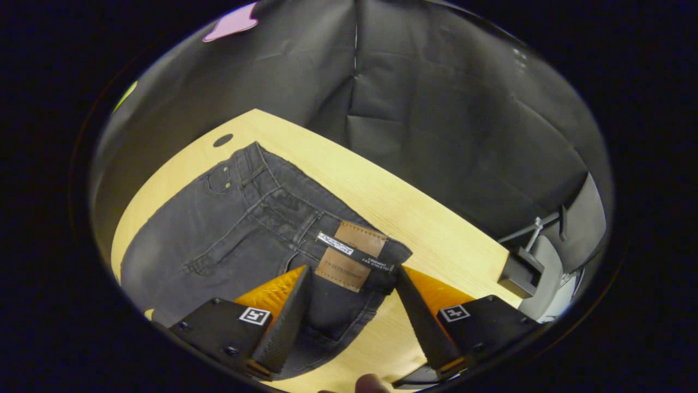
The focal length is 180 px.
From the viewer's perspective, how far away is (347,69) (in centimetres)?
52.2

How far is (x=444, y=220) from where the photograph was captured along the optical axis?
0.18m

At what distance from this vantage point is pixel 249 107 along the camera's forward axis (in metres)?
0.41

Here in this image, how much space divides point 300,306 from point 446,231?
6.34 inches

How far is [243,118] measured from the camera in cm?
37.8

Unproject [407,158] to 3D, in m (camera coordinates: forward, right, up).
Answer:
(0.731, 0.258, 0.216)

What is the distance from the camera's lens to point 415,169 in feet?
2.49

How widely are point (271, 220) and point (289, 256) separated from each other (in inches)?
1.89

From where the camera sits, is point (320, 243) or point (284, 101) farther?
point (284, 101)

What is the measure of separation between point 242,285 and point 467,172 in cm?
83.8

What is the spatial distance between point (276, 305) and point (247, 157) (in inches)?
9.81

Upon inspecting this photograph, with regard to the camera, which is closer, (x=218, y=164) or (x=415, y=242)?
(x=415, y=242)

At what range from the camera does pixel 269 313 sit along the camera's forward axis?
2.48 inches

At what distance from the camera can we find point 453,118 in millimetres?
503

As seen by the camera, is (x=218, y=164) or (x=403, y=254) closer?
(x=403, y=254)

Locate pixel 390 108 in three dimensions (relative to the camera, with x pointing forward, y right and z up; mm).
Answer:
(593, 159, 415)

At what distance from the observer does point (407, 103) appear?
54.6cm
